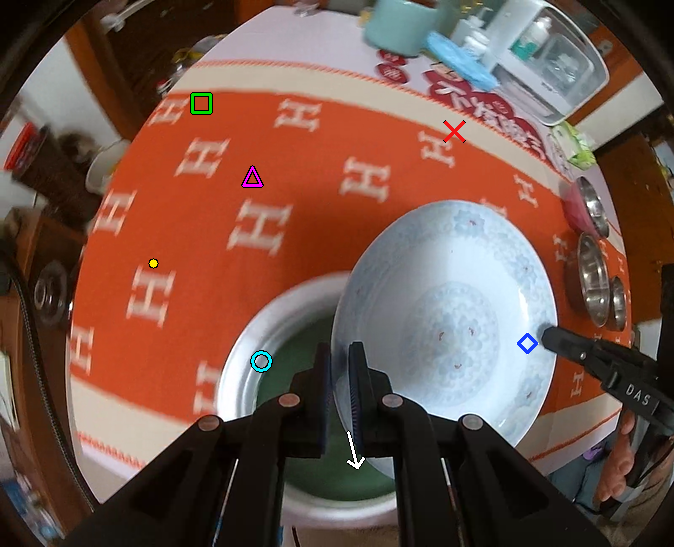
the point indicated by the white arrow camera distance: 19 cm
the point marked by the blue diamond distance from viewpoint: 16 cm
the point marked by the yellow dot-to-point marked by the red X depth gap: 10 cm
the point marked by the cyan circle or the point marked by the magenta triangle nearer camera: the point marked by the cyan circle
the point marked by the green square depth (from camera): 23 cm
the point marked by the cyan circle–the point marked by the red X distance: 37 cm
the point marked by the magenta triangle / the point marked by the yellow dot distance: 13 cm
